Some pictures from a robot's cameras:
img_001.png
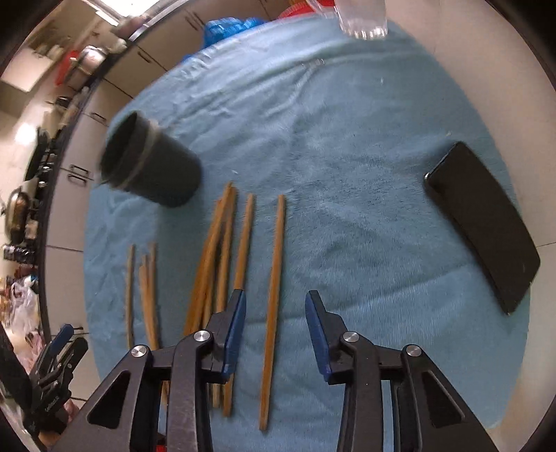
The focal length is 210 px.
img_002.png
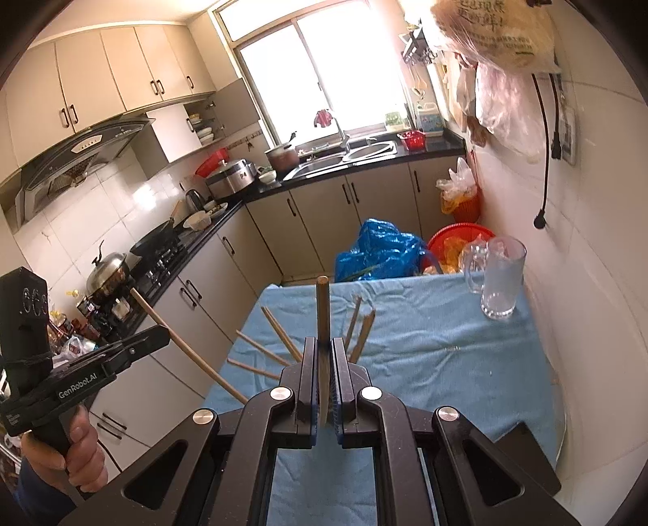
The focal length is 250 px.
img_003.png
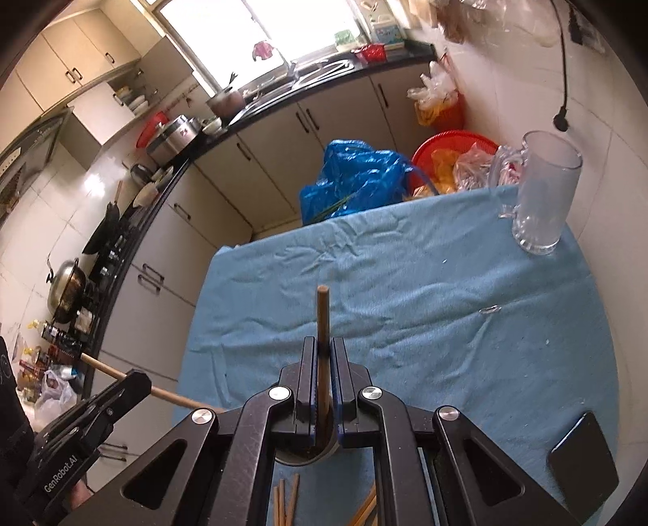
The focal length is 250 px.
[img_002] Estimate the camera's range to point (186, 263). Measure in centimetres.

114.6 centimeters

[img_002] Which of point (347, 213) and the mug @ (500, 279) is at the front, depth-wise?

The mug @ (500, 279)

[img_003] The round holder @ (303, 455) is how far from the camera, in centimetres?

17.1 centimeters

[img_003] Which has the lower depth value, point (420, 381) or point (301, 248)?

Point (420, 381)

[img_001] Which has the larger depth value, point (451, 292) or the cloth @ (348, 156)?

The cloth @ (348, 156)

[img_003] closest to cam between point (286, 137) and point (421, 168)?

Point (421, 168)

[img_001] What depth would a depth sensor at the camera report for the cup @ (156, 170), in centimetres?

17.6 centimeters

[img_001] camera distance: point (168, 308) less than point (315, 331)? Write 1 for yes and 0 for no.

0

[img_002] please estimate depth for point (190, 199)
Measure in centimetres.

166.4 centimeters

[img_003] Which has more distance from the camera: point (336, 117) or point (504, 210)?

Point (336, 117)

